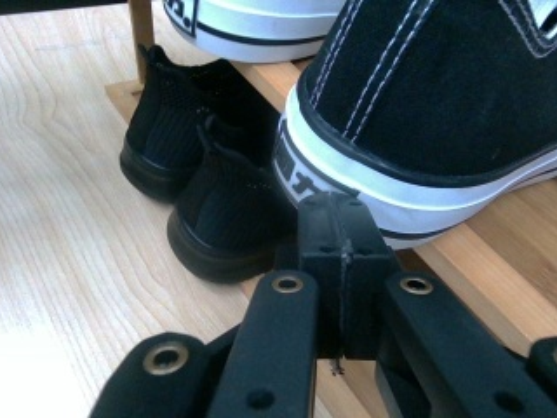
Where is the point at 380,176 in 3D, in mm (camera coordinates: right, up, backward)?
(34, 11, -125)

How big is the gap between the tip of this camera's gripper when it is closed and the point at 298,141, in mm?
39

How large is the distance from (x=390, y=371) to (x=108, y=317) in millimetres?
256

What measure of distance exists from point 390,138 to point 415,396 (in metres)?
0.08

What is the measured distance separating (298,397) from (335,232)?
4.4cm

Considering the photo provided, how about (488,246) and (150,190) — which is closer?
(488,246)

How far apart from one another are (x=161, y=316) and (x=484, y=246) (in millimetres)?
233

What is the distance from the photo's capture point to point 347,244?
0.08 m

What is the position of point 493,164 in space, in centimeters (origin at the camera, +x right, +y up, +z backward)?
(7.3, 1.5, -12.6)

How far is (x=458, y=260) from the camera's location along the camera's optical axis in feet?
0.42

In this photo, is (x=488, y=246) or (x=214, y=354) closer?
(x=214, y=354)

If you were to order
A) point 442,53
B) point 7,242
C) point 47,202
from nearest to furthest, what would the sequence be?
1. point 442,53
2. point 7,242
3. point 47,202

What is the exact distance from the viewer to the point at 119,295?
0.29 m

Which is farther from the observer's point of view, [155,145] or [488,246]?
[155,145]

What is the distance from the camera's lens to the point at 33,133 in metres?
0.37

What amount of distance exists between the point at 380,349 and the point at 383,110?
0.243 ft

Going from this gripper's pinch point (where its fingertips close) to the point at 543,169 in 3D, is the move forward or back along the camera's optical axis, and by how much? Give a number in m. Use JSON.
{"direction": "forward", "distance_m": 0.042}

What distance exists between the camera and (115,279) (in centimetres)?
29.8

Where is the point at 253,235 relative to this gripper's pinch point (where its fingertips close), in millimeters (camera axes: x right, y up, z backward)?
(-31, -13, -162)

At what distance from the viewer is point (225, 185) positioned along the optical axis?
0.807 feet

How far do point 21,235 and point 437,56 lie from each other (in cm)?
32.4

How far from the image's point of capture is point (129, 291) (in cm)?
29.4

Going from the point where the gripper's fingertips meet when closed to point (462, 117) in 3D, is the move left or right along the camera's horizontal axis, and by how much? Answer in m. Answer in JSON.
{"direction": "right", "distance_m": 0.044}

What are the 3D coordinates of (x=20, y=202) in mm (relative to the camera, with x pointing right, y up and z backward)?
(-216, 5, -322)

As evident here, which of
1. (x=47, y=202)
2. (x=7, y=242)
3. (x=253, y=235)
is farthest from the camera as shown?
(x=47, y=202)

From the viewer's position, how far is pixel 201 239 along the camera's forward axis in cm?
27.1

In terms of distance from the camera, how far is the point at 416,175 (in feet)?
0.40
